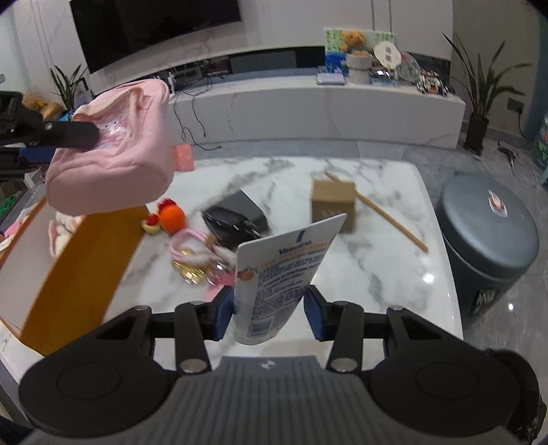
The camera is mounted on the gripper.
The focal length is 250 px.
A string stretched from the marble table at (377, 274) to the orange crochet toy at (170, 216) would measure 12 inches.
From the look of it, the marble table at (377, 274) is 12 inches from the camera.
The image puts the car key at (236, 219) at a depth of 13 inches.
The estimated depth of the white Vaseline tube at (284, 270) from the camera is 4 inches.
The distance between the lens and the orange crochet toy at (170, 216) is 15 inches.
The camera is separated from the wooden stick at (390, 219) by 14 inches.
